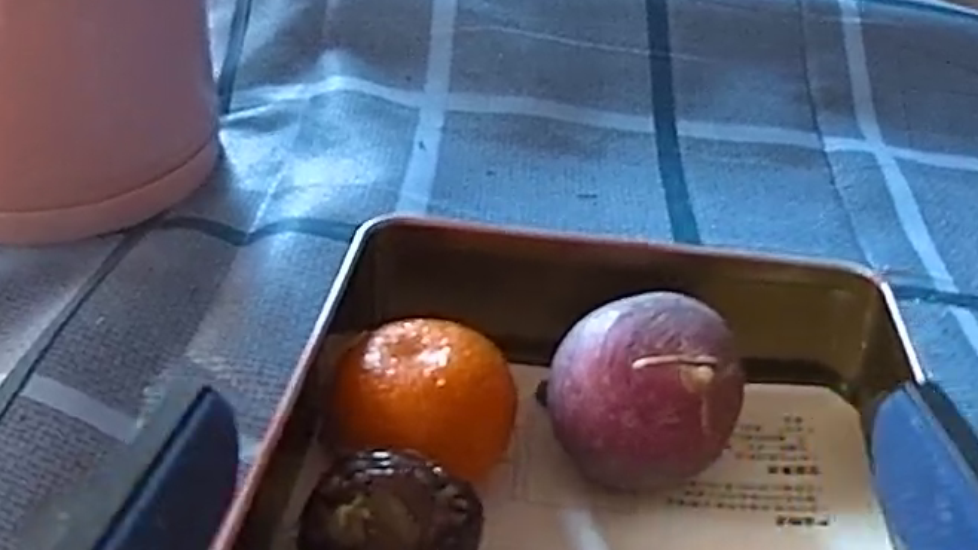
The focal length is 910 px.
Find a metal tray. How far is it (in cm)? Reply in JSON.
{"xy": [620, 248], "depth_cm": 25.2}
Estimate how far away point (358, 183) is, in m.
0.34
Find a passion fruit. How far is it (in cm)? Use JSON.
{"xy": [645, 390], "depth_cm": 20.4}
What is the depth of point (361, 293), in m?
0.24
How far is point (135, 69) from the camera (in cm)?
31.1
